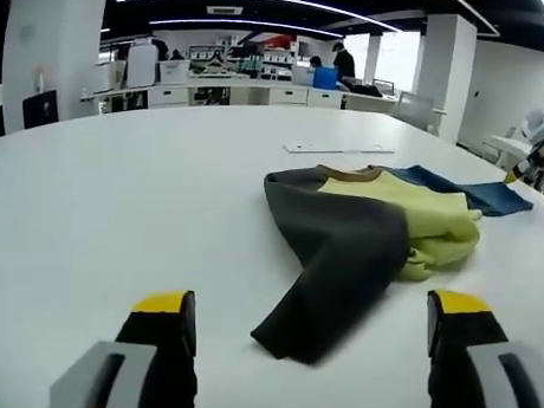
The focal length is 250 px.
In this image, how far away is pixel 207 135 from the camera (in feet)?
1.926

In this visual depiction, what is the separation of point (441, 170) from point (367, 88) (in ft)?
8.256

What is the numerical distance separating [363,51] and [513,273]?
7.120 meters

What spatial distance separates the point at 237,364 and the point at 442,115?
4.107 meters

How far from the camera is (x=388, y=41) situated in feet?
15.700

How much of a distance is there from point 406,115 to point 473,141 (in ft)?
8.761

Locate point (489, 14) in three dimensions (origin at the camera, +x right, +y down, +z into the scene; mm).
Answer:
(3446, -3138, 1957)

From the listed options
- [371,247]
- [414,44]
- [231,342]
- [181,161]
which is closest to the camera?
[231,342]

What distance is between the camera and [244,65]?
5.114 m

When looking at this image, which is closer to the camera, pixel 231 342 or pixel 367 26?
pixel 231 342

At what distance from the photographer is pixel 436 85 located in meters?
3.248

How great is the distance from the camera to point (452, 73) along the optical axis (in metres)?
2.924

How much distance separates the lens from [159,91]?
6.215 feet

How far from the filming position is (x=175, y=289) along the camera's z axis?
7.76 inches

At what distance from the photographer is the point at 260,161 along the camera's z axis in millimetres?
456

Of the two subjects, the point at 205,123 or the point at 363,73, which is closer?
the point at 205,123

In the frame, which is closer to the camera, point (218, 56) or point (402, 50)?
point (402, 50)

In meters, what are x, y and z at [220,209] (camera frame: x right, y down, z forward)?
(-0.065, 0.008, 0.309)

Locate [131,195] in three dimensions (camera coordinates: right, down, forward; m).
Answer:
(-0.206, -0.009, 0.323)

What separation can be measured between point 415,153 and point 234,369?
2.203 ft

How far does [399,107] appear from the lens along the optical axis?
254.3 cm

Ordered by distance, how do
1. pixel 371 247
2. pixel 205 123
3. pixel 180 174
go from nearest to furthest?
1. pixel 371 247
2. pixel 180 174
3. pixel 205 123

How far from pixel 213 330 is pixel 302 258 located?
94mm
